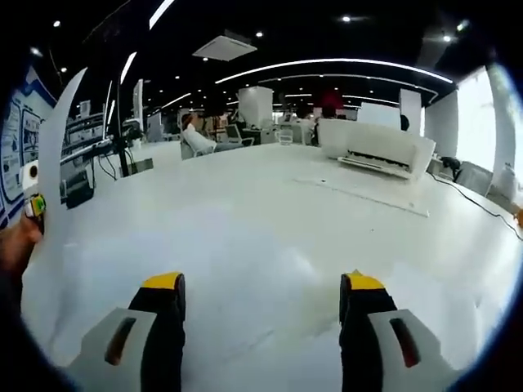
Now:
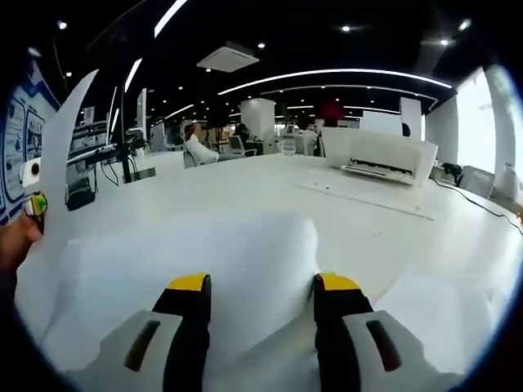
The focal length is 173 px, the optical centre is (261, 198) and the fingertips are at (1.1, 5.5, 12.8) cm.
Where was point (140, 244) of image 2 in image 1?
[136, 244]
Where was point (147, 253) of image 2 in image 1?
[142, 253]
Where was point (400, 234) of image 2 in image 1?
[391, 233]
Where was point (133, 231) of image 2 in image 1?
[129, 231]
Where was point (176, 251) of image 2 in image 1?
[169, 252]
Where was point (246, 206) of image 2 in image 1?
[238, 202]
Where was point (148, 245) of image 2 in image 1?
[143, 245]
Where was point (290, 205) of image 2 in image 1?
[284, 200]
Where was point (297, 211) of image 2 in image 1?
[291, 207]
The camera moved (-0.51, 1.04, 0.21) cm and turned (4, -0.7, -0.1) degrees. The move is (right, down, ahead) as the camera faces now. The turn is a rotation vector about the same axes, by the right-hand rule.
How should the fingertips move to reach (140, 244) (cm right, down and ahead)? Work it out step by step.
Same point in image 1: (136, 244)
Lens distortion: too large to triangulate
Depth by eye ≈ 15.5 cm
Right of the camera ≈ -13.7 cm
Down from the camera ≈ 5.2 cm
Offset = (right, down, depth) − fingertips = (-13.7, 5.2, 15.5) − (1.1, 5.5, 12.8) = (-14.8, -0.3, 2.7) cm
Between the fingers? no
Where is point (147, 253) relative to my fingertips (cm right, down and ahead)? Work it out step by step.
Same point in image 1: (142, 253)
Lens distortion: too large to triangulate
Depth by eye ≈ 14.0 cm
Right of the camera ≈ -11.6 cm
Down from the camera ≈ 5.6 cm
Offset = (right, down, depth) − fingertips = (-11.6, 5.6, 14.0) − (1.1, 5.5, 12.8) = (-12.7, 0.1, 1.2) cm
Between the fingers? no
